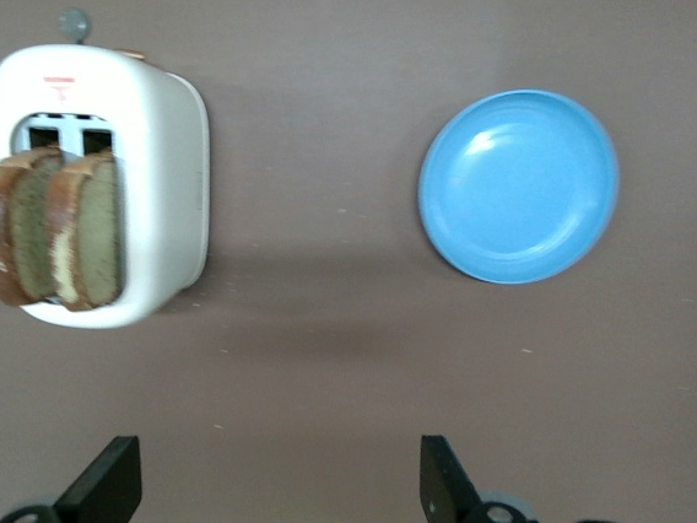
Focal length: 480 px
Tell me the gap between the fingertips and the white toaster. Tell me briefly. approx 11.4 inches
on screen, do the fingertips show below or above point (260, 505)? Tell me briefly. In the frame, the fingertips are above point (260, 505).
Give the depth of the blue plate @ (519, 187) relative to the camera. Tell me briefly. That's 19.8 inches.
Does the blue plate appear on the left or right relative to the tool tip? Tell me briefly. right
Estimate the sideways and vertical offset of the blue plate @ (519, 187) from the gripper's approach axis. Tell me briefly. You'd move 9.1 inches right and 4.5 inches up.
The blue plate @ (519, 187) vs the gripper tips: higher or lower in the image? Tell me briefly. In the image, the blue plate @ (519, 187) appears higher than the gripper tips.
